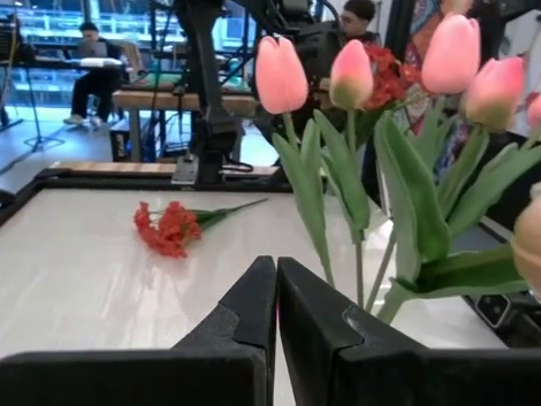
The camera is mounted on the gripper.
Input: Suppose a camera move to centre the leaf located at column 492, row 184 is too small. Which side of centre will the leaf still be on, right or left?
Output: Right.
Input: To slide the leaf to the horizontal centre of the photo, which way should it move, left or right?
Output: Left.
